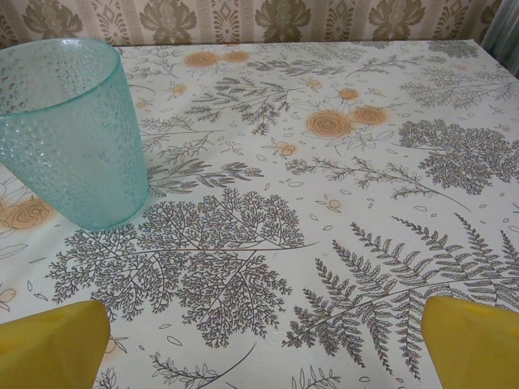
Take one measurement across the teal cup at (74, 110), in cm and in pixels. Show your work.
Physical size ≈ 10.6 cm
Opposite edges: (74, 39), (74, 222)
Size in pixels = 222 − 39 = 183 px
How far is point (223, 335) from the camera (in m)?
0.164
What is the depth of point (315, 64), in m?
0.358
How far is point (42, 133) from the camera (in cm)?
13.4
